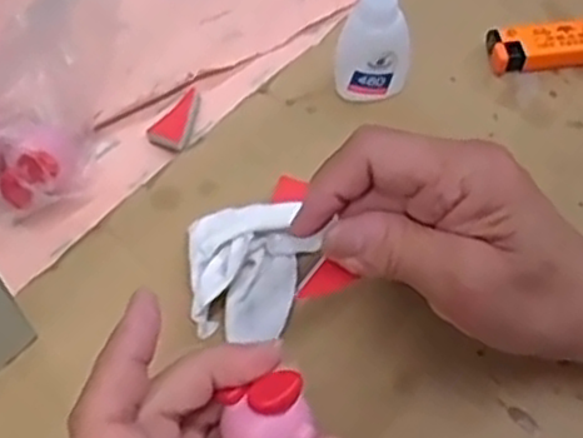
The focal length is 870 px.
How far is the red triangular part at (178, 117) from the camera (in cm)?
40.7
